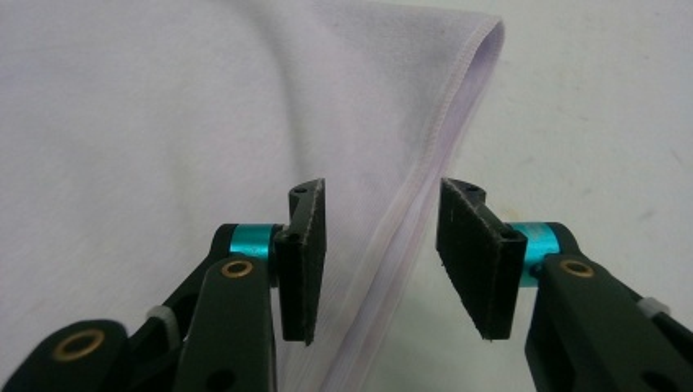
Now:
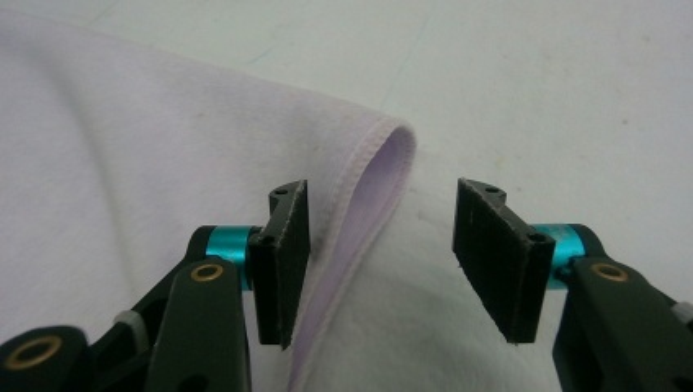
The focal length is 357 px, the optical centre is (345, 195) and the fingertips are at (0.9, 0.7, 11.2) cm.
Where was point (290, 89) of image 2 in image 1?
[412, 6]
